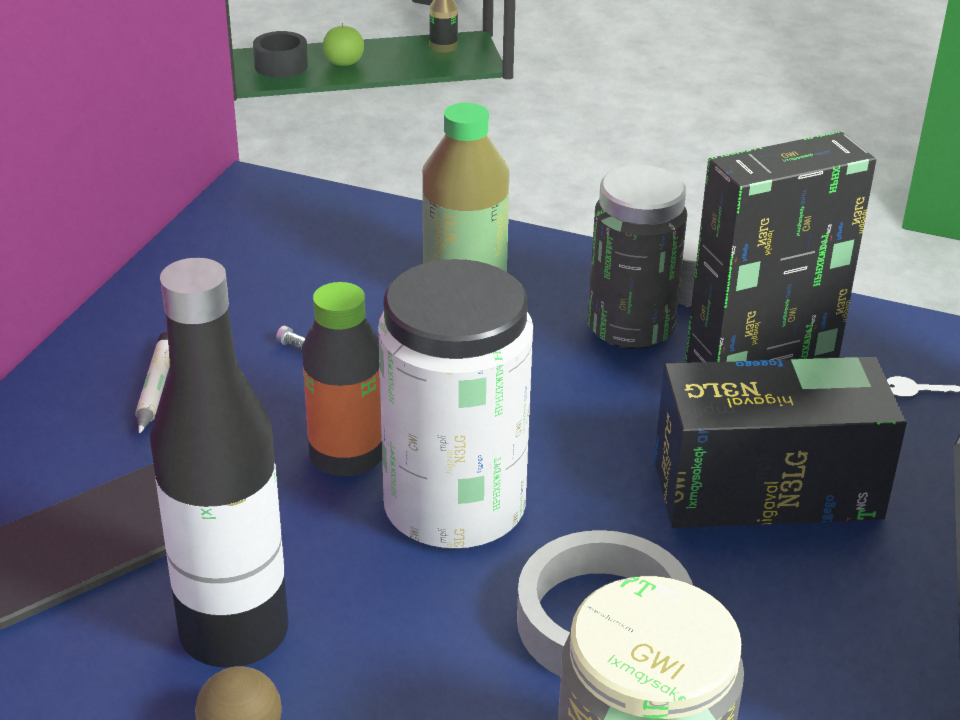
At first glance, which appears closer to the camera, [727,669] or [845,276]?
[727,669]

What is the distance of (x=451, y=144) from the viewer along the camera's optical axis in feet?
3.397

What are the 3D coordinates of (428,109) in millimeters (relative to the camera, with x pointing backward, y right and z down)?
(-2806, -93, -454)

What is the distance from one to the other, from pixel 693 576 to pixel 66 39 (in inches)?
20.94

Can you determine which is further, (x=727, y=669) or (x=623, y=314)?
(x=623, y=314)

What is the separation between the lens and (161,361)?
1.027m

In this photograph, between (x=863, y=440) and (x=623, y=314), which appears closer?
(x=863, y=440)

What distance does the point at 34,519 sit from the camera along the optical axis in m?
0.908

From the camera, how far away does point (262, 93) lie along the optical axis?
9.301 feet

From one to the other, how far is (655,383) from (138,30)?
44.0 cm

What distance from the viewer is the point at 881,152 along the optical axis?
8.856 ft

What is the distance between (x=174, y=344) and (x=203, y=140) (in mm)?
527

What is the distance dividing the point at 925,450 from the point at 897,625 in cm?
16.0

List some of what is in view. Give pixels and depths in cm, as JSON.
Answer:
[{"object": "jar", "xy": [637, 256], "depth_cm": 101.4}]

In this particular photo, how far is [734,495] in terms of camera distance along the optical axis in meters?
0.908

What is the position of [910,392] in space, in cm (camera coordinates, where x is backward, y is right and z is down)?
(-102.5, 28.5, 2.2)

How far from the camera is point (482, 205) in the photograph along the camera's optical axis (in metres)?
1.044

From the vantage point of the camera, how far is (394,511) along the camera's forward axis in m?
0.904
